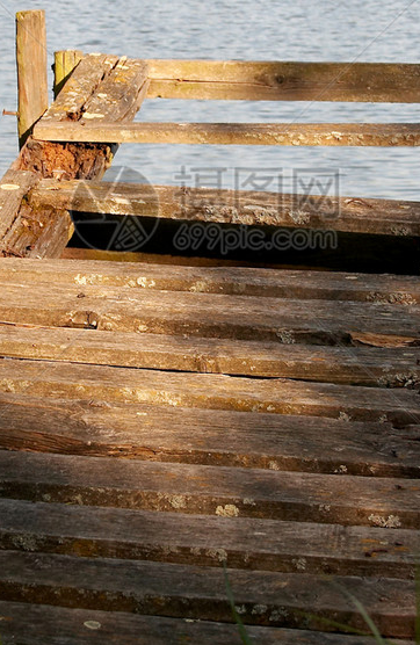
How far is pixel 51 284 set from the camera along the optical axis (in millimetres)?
6208

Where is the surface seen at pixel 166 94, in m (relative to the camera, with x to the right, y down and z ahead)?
(-0.26, -1.39, 8.26)

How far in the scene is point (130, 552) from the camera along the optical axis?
4.46 meters

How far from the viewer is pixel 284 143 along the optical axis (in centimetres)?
708

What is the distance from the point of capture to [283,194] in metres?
7.03

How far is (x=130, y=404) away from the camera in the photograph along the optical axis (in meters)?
5.30

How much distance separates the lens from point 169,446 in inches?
196

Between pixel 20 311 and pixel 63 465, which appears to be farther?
pixel 20 311

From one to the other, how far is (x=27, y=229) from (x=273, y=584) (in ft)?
10.2

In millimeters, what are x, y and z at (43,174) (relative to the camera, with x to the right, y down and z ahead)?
(-887, -788, 7258)

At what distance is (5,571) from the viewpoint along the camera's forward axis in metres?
4.35

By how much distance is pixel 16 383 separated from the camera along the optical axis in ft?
17.9

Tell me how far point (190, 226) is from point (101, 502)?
3.49 meters

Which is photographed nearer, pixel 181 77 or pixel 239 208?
pixel 239 208

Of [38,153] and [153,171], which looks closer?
[38,153]

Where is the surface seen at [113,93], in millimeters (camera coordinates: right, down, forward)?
(-550, -1299, 7695)

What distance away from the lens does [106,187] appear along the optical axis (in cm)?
697

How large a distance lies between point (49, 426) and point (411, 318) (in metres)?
1.64

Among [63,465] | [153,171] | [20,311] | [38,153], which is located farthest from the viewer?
[153,171]

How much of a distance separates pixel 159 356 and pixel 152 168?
826 cm

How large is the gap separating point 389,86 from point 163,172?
5762 mm

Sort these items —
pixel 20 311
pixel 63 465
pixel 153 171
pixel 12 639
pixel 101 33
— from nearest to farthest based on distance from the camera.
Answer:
pixel 12 639 → pixel 63 465 → pixel 20 311 → pixel 153 171 → pixel 101 33

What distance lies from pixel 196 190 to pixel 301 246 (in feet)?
3.83
